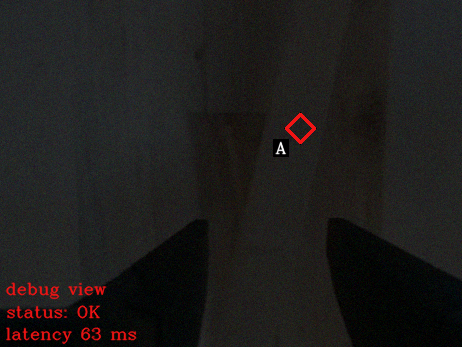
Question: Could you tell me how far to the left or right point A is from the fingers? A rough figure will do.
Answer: 17 mm right

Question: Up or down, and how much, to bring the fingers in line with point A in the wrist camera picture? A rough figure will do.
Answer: 14 mm up

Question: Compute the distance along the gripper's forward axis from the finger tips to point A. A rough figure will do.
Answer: 65 mm

